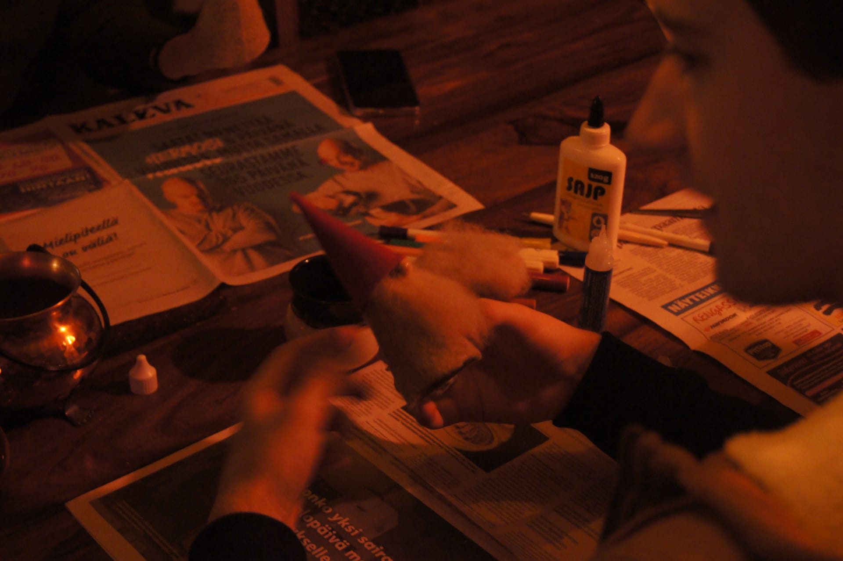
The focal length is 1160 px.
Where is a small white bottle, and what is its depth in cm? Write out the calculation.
Position in the image: (589, 183)
Edges: (580, 250), (599, 97)
Size in the image = √((599 - 580)² + (250 - 97)²) = 154 px
Real size ≈ 14.2 cm
Depth = focal length · real size / size in the image = 1160 · 14.2 / 154 = 107.0 cm
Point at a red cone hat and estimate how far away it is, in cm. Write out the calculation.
Position in the image: (349, 252)
Edges: (293, 193), (378, 282)
Size in the image = √((378 - 293)² + (282 - 193)²) = 123 px
Real size ≈ 8.1 cm
Depth = focal length · real size / size in the image = 1160 · 8.1 / 123 = 76.4 cm
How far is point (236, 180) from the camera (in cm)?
118.9
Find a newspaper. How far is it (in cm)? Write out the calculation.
Position in the image: (388, 493)
Edges: (67, 505), (615, 476)
Size in the image = √((615 - 67)² + (505 - 476)²) = 549 px
Real size ≈ 40.0 cm
Depth = focal length · real size / size in the image = 1160 · 40.0 / 549 = 84.5 cm
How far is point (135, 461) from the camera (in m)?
0.875
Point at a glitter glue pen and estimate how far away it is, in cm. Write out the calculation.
Position in the image: (597, 282)
Edges: (591, 330), (603, 226)
Size in the image = √((603 - 591)² + (330 - 226)²) = 105 px
Real size ≈ 8.9 cm
Depth = focal length · real size / size in the image = 1160 · 8.9 / 105 = 98.3 cm
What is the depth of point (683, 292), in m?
1.043
